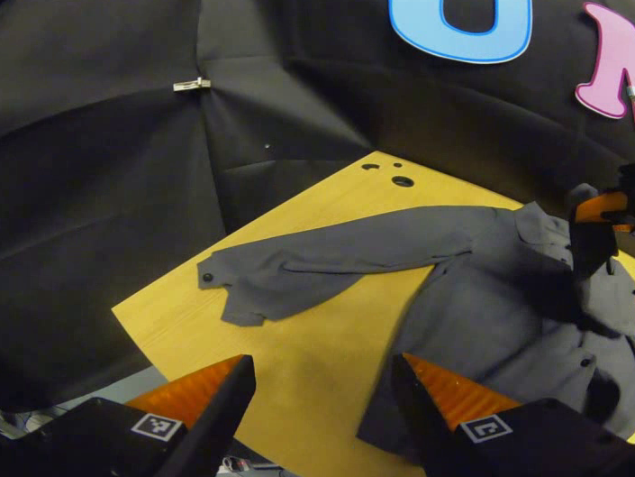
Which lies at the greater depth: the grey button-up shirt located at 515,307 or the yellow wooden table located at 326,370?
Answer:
grey button-up shirt
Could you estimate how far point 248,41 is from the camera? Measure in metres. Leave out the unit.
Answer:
0.585
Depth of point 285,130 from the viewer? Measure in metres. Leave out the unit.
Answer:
0.753
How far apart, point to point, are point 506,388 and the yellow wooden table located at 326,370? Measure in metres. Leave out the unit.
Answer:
0.204
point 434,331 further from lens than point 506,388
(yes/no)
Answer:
yes
